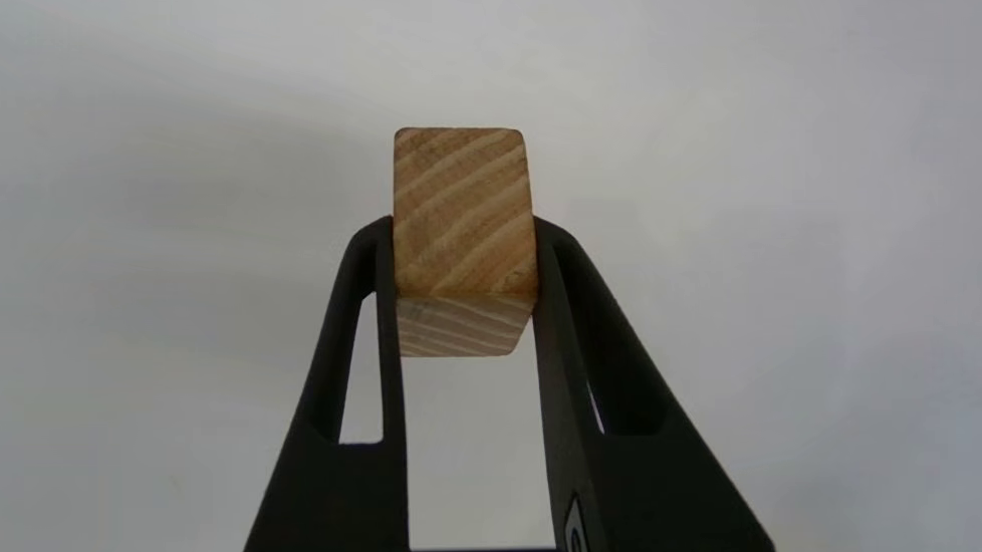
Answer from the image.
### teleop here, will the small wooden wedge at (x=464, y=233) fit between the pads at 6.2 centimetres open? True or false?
True.

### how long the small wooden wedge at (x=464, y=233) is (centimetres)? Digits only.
4.8

